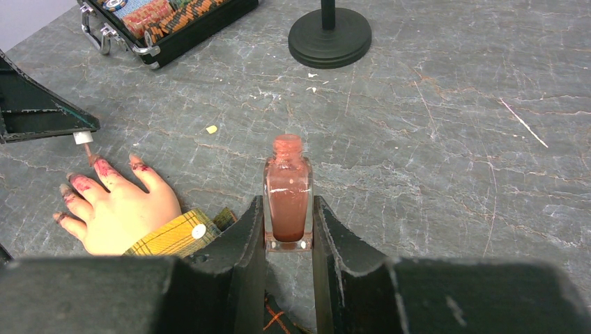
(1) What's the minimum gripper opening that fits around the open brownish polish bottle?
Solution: approx. 1.9 centimeters
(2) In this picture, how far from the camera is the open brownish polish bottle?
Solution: approx. 11.9 centimeters
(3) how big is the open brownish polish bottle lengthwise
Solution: approx. 4.8 centimeters
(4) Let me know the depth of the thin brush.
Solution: approx. 34.5 centimeters
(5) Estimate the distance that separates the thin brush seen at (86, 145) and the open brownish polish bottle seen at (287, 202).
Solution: approx. 33.1 centimeters
